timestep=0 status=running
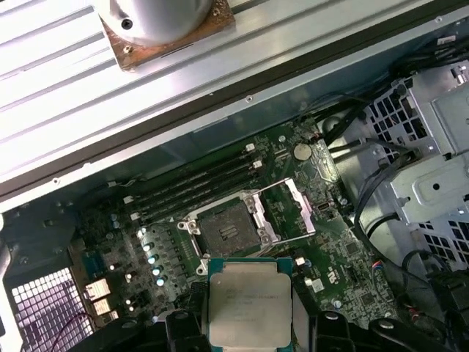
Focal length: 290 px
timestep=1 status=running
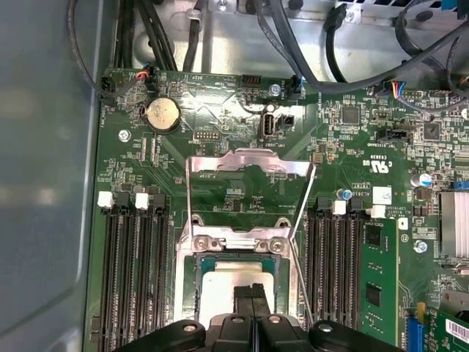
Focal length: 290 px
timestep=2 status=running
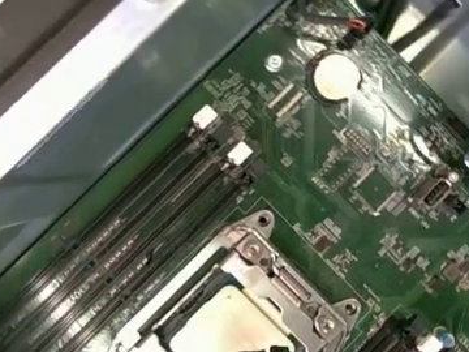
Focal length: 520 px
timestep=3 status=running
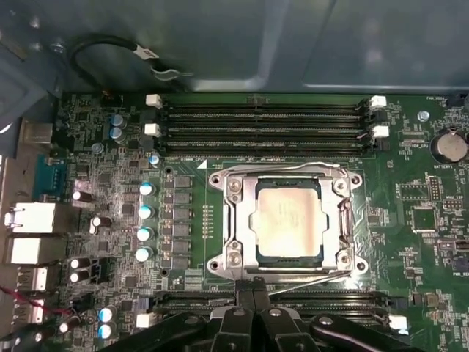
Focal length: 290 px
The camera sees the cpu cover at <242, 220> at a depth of 19 cm.
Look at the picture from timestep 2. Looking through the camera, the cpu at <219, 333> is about 22 cm away.
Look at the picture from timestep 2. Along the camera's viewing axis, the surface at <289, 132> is 23 cm out.
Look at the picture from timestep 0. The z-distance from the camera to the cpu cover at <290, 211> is 33 cm.
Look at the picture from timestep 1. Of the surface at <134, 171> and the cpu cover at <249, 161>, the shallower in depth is the cpu cover at <249, 161>.
